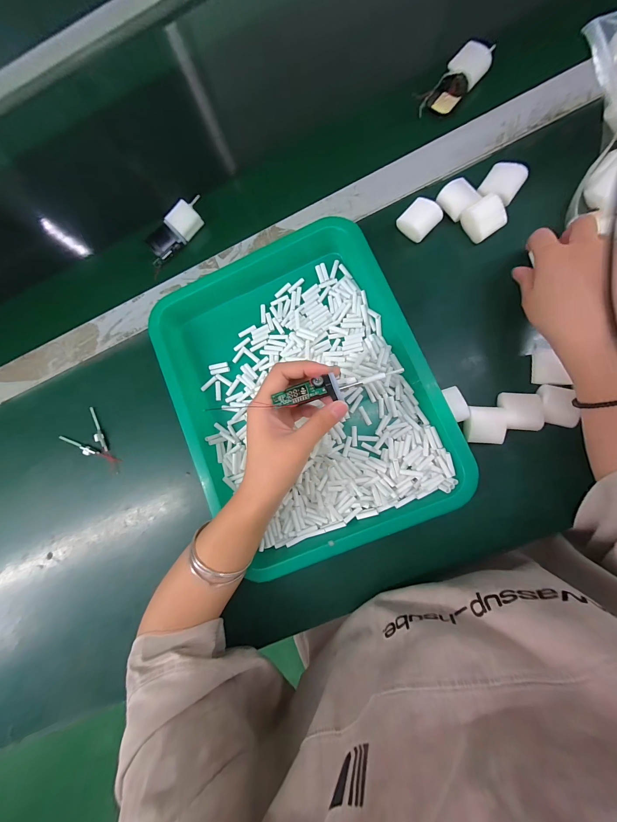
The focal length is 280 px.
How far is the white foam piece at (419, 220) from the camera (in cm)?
31.9
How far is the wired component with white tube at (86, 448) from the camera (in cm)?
35.3
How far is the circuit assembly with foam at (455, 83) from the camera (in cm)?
34.1
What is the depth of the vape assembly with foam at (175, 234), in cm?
37.1
